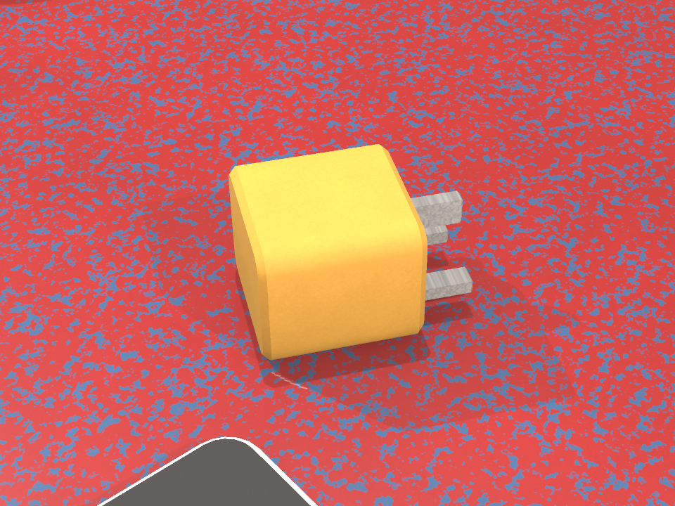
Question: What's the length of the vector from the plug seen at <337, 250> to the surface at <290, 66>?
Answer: approximately 14.8 cm

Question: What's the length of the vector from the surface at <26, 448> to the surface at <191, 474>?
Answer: approximately 4.7 cm

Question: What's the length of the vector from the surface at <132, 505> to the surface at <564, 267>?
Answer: approximately 14.5 cm

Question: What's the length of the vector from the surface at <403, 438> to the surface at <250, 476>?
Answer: approximately 4.2 cm

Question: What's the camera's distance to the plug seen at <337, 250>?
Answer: approximately 31.8 cm

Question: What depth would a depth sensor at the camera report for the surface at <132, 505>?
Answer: approximately 29.4 cm

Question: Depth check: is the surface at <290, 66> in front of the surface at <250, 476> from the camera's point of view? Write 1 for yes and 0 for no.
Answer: 0

